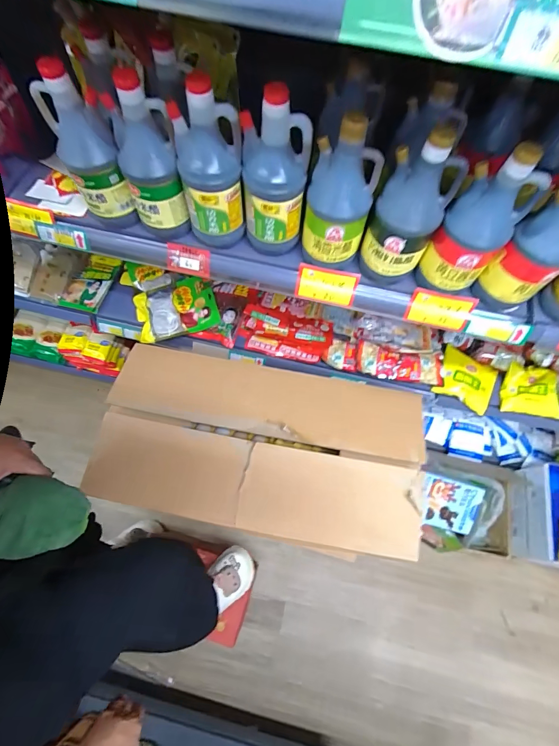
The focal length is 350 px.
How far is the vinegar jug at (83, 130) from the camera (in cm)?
50.8
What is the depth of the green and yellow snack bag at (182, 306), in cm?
91.1
